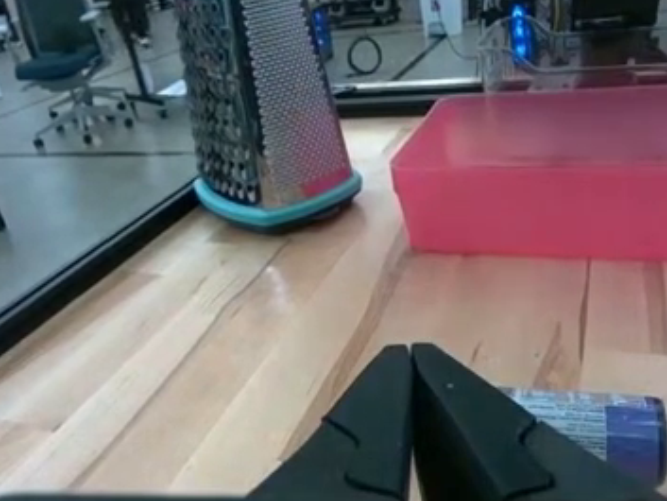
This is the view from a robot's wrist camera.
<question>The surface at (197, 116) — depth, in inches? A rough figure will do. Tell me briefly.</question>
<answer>Along the camera's viewing axis, the surface at (197, 116) is 21 in out.</answer>
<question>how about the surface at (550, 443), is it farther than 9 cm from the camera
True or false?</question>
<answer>false</answer>
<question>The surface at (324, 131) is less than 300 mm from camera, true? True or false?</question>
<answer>false</answer>
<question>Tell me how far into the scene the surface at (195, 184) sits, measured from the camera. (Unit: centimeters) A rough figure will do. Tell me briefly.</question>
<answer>The surface at (195, 184) has a depth from the camera of 57 cm.</answer>
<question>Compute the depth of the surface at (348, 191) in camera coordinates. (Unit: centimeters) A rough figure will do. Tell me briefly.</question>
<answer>From the viewpoint of this photo, the surface at (348, 191) is 52 cm away.</answer>
